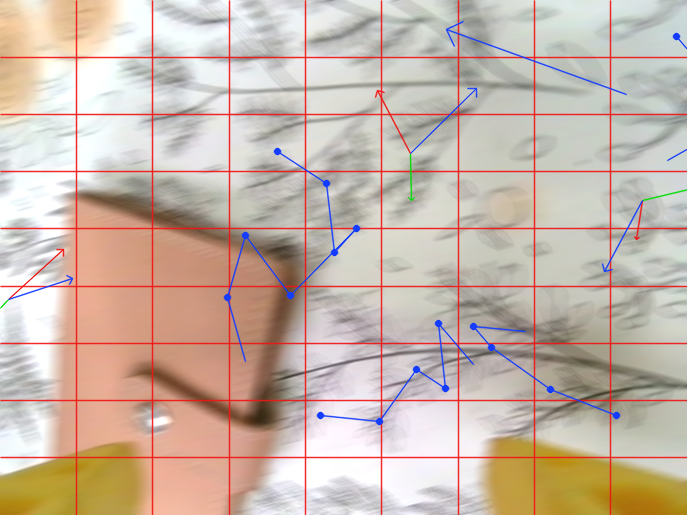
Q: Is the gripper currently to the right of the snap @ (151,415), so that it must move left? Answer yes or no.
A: Yes
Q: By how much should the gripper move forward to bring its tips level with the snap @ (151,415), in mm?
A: 32 mm
